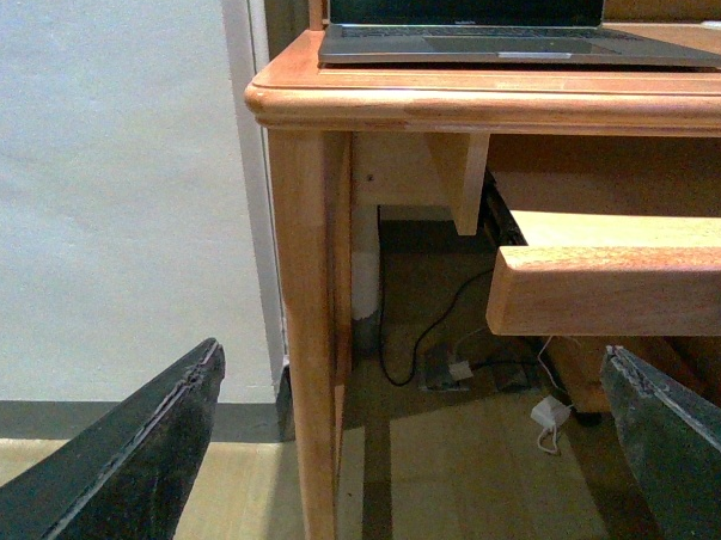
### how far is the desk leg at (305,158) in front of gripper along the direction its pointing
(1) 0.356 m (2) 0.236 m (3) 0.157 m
2

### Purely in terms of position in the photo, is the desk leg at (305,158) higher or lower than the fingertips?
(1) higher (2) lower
1

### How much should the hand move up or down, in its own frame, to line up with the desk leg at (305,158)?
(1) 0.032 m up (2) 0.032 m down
2

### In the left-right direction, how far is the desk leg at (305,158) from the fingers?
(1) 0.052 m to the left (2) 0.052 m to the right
1

